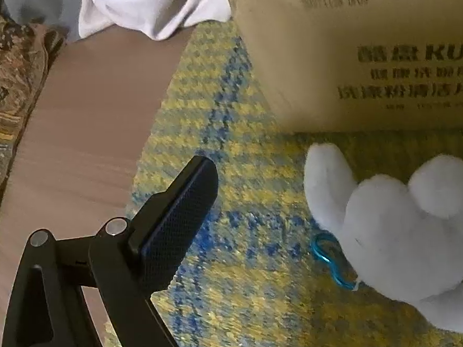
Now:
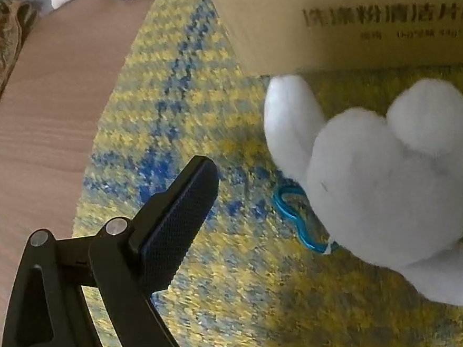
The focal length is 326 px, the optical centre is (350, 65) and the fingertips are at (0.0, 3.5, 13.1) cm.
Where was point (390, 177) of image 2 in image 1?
[409, 233]
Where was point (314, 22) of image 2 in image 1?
[346, 96]
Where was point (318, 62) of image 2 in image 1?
[347, 125]
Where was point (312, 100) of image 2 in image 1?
[345, 166]
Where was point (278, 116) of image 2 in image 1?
[317, 179]
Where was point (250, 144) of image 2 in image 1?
[286, 195]
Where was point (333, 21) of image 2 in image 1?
[363, 95]
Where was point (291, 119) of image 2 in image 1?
[328, 183]
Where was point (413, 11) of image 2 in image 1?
[433, 89]
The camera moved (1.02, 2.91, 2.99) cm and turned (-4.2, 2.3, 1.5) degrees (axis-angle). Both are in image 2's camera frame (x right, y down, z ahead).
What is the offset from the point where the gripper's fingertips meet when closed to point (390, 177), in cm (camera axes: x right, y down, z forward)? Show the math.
In image 1: (409, 233)
Lens distortion: too large to triangulate
Estimated depth ≈ 12.2 cm
Right of the camera ≈ 1.6 cm
Down from the camera ≈ 4.4 cm
Offset = (right, down, depth) - fingertips = (1.6, 4.4, 12.2) - (0.0, 3.5, 13.1) = (1.6, 0.9, -0.9) cm
Between the fingers? yes
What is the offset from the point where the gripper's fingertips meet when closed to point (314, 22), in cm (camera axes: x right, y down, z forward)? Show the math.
In image 1: (346, 96)
Lens distortion: small
Without the rotation = (346, 96) rotated by (4.2, -2.3, -1.5) degrees = (333, 72)
Shift in y = 72 - 22 = 50 px
Pixels from centre = 72 - 65 = 7 px
Depth = (focal length · move down - pixels from centre · move ahead) / shift = (326 · 2.91 - 7 · 2.99) / 50 = (948.66 - 20.93) / 50 = 927.73 / 50 = 18.6 cm
Right of the camera = (x - centre x) · depth / focal length = (314 - 350) · 18.6 / 326 = -2.1 cm
Down from the camera = (y - centre y) · depth / focal length = (22 - 65) · 18.6 / 326 = -2.5 cm
Offset = (right, down, depth) - fingertips = (-2.1, -2.5, 18.6) - (0.0, 3.5, 13.1) = (-2.1, -6.0, 5.5) cm
Between the fingers? no
